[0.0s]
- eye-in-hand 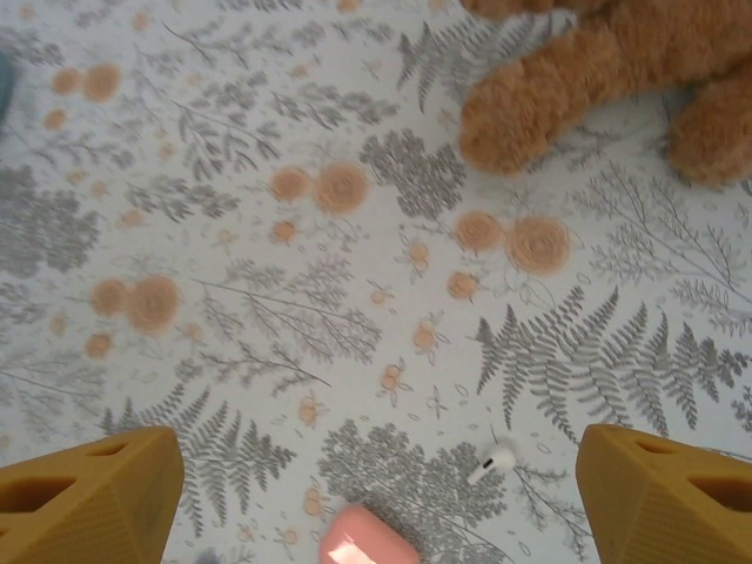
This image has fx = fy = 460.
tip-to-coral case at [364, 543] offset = left 0.008 meters, down 0.191 meters and forward 0.109 meters
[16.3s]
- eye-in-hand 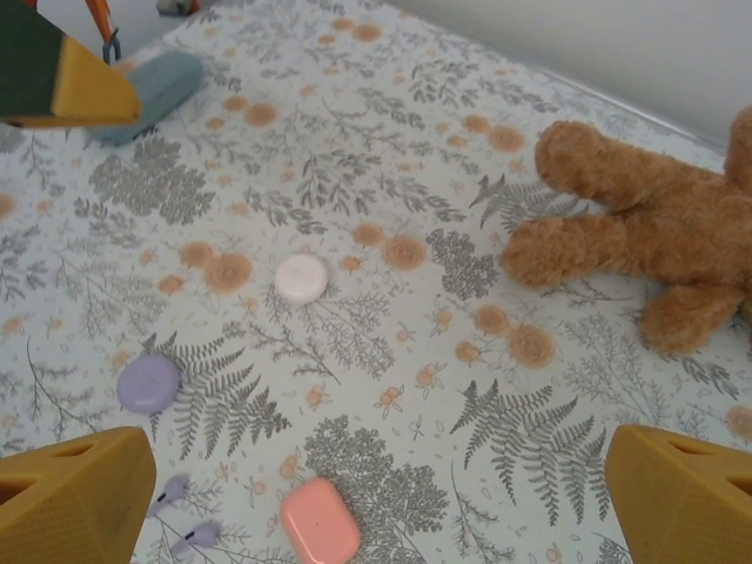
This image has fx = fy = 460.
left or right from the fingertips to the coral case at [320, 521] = left
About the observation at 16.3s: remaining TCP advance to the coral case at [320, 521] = 0.149 meters
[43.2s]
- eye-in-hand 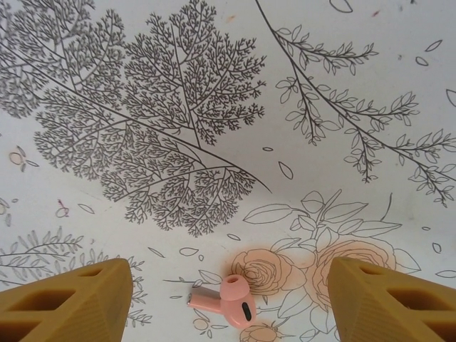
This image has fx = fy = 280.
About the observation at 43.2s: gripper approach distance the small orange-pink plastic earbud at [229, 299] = 0.015 meters
